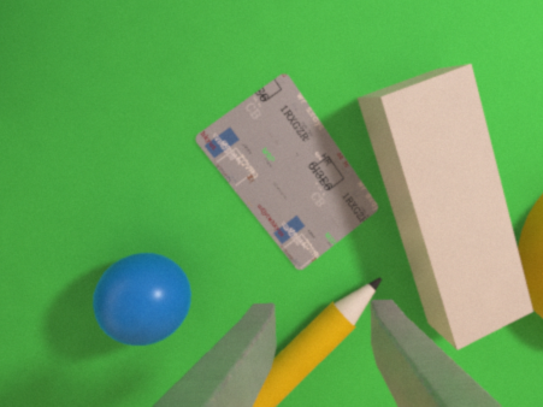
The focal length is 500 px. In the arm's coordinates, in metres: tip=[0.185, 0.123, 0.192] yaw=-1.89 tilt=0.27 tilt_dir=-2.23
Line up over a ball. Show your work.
Ball: pixel (142, 299)
Going straight down, the gripper lands at: (276, 247)
Offset right in the picture ~ -0.061 m
Offset up in the picture ~ -0.004 m
Picture right, in the arm's axes = (cos(yaw), sin(yaw)) = (cos(-1.89), sin(-1.89)) = (-0.314, -0.949)
Picture up, in the arm's axes = (-sin(yaw), cos(yaw)) = (0.949, -0.314)
Move = offset right * picture right + offset up * picture up = -0.061 * (-0.314, -0.949) + (-0.004) * (0.949, -0.314) = (0.015, 0.059) m
Target = tip + move = (0.185, 0.123) + (0.015, 0.059) = (0.200, 0.182) m
Length of the move = sqrt(0.015**2 + 0.059**2) = 0.061 m
Lined up to begin with (within 0.02 m)? 0.061 >= 0.02, so no
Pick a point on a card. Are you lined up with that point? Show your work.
Card: pixel (288, 171)
Going straight down, the gripper lands at: (276, 247)
Offset right in the picture ~ 0.007 m
Offset up in the picture ~ 0.039 m
Picture right, in the arm's axes = (cos(yaw), sin(yaw)) = (cos(-1.89), sin(-1.89)) = (-0.314, -0.949)
Picture up, in the arm's axes = (-sin(yaw), cos(yaw)) = (0.949, -0.314)
Move = offset right * picture right + offset up * picture up = 0.007 * (-0.314, -0.949) + 0.039 * (0.949, -0.314) = (0.035, -0.019) m
Target = tip + move = (0.185, 0.123) + (0.035, -0.019) = (0.220, 0.104) m
Length of the move = sqrt(0.035**2 + (-0.019)**2) = 0.040 m
Lined up (within 0.02 m)? 0.040 >= 0.02, so no
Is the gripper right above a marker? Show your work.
Marker: pixel (313, 344)
Going straight down, the gripper lands at: (276, 247)
Offset right in the picture ~ 0.014 m
Offset up in the picture ~ -0.047 m
Picture right, in the arm's axes = (cos(yaw), sin(yaw)) = (cos(-1.89), sin(-1.89)) = (-0.314, -0.949)
Picture up, in the arm's axes = (-sin(yaw), cos(yaw)) = (0.949, -0.314)
Move = offset right * picture right + offset up * picture up = 0.014 * (-0.314, -0.949) + (-0.047) * (0.949, -0.314) = (-0.049, 0.001) m
Target = tip + move = (0.185, 0.123) + (-0.049, 0.001) = (0.136, 0.124) m
Length of the move = sqrt((-0.049)**2 + 0.001**2) = 0.049 m
Lined up (within 0.02 m)? 0.049 >= 0.02, so no
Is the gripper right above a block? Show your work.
Block: pixel (448, 201)
Going straight down, the gripper lands at: (276, 247)
Offset right in the picture ~ 0.079 m
Offset up in the picture ~ 0.025 m
Picture right, in the arm's axes = (cos(yaw), sin(yaw)) = (cos(-1.89), sin(-1.89)) = (-0.314, -0.949)
Picture up, in the arm's axes = (-sin(yaw), cos(yaw)) = (0.949, -0.314)
Move = offset right * picture right + offset up * picture up = 0.079 * (-0.314, -0.949) + 0.025 * (0.949, -0.314) = (-0.001, -0.083) m
Target = tip + move = (0.185, 0.123) + (-0.001, -0.083) = (0.184, 0.040) m
Length of the move = sqrt((-0.001)**2 + (-0.083)**2) = 0.083 m
Lined up (within 0.02 m)? 0.083 >= 0.02, so no
